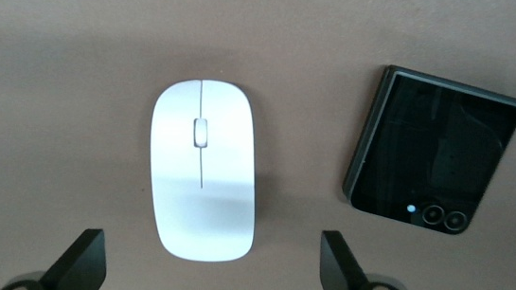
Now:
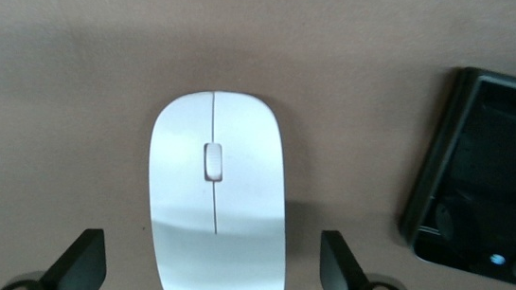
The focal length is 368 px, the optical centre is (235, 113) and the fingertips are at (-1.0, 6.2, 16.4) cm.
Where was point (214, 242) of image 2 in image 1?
[199, 197]
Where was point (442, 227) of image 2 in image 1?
[371, 184]
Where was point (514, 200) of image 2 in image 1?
[422, 163]
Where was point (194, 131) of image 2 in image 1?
[186, 109]
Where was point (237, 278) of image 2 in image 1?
[216, 225]
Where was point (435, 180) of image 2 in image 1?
[365, 149]
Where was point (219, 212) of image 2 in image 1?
[204, 171]
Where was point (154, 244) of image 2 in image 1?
[153, 199]
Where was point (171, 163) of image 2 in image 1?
[168, 134]
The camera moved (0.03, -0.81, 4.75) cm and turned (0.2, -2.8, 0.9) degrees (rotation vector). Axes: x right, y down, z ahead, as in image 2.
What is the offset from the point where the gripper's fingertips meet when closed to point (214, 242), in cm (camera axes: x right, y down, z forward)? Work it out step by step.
Same point in image 1: (199, 197)
Lens distortion: small
Corrected for the turn = (199, 197) rotated by (-0.2, 2.8, -0.9) degrees = (218, 198)
Shift in y = 198 − 242 = -44 px
Pixels from centre = 198 − 113 = 85 px
Depth = (focal length × move down − pixels from centre × move ahead) ÷ shift = (368 × (-0.81) − 85 × 4.75) ÷ (-44) = (-298.08 − 403.75) ÷ (-44) = -701.83 ÷ (-44) = 16.0 cm
Right of the camera = (x − centre x) × depth ÷ focal length = (214 − 235) × 16.0 ÷ 368 = -0.9 cm
Down from the camera = (y − centre y) × depth ÷ focal length = (242 − 113) × 16.0 ÷ 368 = 5.6 cm
From the fingertips = (right, down, depth) − fingertips = (-0.9, 5.6, 16.0) − (-1.0, 6.2, 16.4) = (0.1, -0.6, -0.4) cm
Between the fingers? yes
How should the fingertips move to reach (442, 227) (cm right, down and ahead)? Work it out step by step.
Same point in image 1: (371, 184)
Lens distortion: small
Corrected for the turn = (371, 184) rotated by (-0.2, 2.8, -0.9) degrees = (393, 184)
Shift in x = 393 − 442 = -49 px
Pixels from centre = 393 − 235 = 158 px
Depth = (focal length × move right − pixels from centre × move ahead) ÷ shift = (368 × 0.03 − 158 × 4.75) ÷ (-49) = (11.04 − 750.5) ÷ (-49) = -739.46 ÷ (-49) = 15.1 cm
Right of the camera ≈ 8.6 cm
Down from the camera ≈ 4.8 cm
From the fingertips = (right, down, depth) − fingertips = (8.6, 4.8, 15.1) − (-1.0, 6.2, 16.4) = (9.6, -1.4, -1.3) cm
Between the fingers? no
